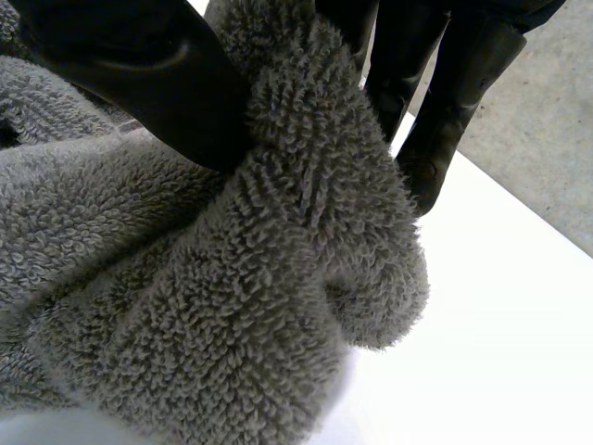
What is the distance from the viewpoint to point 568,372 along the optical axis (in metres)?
0.279

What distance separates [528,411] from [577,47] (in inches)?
21.00

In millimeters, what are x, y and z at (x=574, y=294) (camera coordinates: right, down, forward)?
(311, 83, 401)

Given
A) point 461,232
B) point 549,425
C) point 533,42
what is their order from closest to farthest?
point 549,425
point 461,232
point 533,42

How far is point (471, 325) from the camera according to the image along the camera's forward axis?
0.259 m

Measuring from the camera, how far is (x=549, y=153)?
0.566 metres

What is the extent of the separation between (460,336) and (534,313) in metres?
0.127

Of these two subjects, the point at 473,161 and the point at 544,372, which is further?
the point at 473,161

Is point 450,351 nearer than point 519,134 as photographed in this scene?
Yes

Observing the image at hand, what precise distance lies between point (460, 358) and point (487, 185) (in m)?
0.429

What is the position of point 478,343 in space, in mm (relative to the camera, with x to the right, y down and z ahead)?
(127, 85, 249)

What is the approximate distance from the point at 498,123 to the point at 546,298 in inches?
13.64

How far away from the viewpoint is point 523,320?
0.989ft

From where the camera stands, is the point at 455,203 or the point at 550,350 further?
the point at 455,203

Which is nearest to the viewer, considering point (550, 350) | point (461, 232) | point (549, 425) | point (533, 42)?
point (549, 425)

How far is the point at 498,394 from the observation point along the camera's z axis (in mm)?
223

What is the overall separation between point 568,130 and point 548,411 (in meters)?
0.476

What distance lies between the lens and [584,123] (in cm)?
53.3

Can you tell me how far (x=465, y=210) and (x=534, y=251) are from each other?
104mm

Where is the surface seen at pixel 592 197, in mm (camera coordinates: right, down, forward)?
(456, -34, 551)

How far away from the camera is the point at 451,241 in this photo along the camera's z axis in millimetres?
346

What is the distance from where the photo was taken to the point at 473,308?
278mm

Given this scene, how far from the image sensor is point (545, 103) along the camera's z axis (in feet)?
1.817
